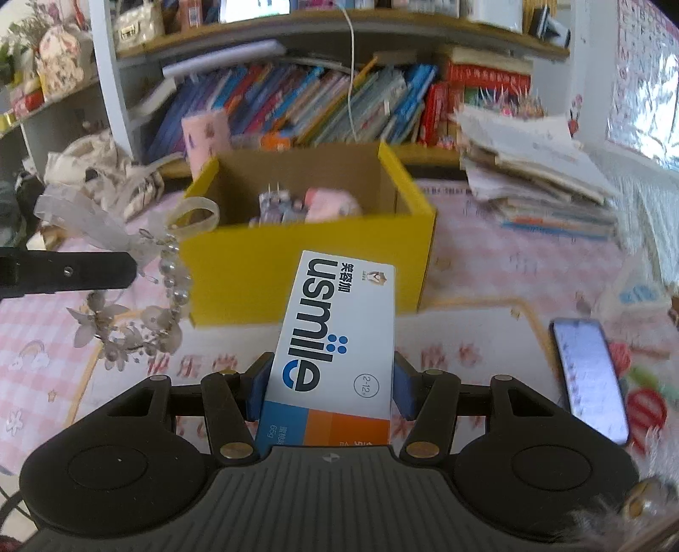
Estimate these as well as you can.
> Along the viewing direction, how far away is the beige cloth at x=106, y=170 in millimeters? Just the number.
492
> Along the viewing direction, how far away is the phone at x=590, y=374 in millimeters? Just the number.
231
> Along the viewing direction, how far away is point x=595, y=334 in millimeters? Just the number.
264
> Along the viewing direction, how far away is the yellow cardboard box at x=244, y=272 in millimeters? Just the number.
269
> Along the viewing direction, how far away is point x=207, y=128 in millimeters? Just the number.
452
